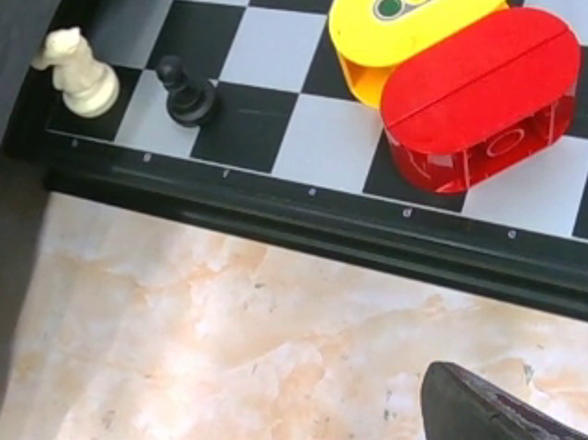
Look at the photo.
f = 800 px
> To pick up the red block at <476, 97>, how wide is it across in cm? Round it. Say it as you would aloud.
Six centimetres
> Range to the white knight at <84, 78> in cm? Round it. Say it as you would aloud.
Thirty-two centimetres
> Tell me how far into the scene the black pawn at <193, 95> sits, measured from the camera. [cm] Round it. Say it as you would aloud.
Thirty-one centimetres
